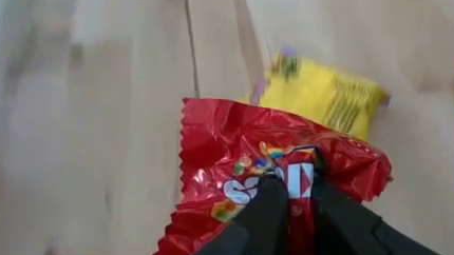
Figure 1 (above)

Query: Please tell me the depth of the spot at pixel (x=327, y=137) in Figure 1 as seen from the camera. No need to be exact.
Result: around 0.11 m
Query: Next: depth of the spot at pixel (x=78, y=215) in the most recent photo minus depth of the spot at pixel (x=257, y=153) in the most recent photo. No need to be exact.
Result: around 0.08 m
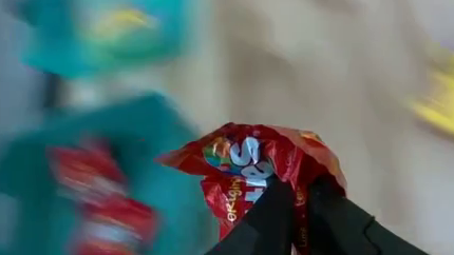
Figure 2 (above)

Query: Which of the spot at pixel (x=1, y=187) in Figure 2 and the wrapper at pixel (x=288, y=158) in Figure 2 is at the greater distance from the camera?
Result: the spot at pixel (x=1, y=187) in Figure 2
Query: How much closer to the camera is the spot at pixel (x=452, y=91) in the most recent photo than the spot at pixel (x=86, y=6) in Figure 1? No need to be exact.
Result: 0.04 m
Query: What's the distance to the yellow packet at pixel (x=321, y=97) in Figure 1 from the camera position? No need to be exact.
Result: around 0.18 m
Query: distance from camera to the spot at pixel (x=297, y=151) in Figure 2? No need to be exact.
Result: around 0.10 m
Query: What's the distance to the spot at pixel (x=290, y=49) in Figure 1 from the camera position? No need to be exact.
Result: around 0.23 m
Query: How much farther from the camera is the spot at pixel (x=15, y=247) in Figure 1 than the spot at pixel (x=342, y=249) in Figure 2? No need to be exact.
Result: 0.12 m
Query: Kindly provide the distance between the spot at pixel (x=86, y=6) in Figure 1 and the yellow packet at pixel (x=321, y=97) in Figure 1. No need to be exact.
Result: around 0.20 m
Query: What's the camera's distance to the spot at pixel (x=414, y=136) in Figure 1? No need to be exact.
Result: around 0.18 m
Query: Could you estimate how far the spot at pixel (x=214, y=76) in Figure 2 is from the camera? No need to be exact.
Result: around 0.36 m
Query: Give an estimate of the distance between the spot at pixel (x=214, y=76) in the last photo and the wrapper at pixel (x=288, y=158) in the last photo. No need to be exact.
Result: around 0.27 m
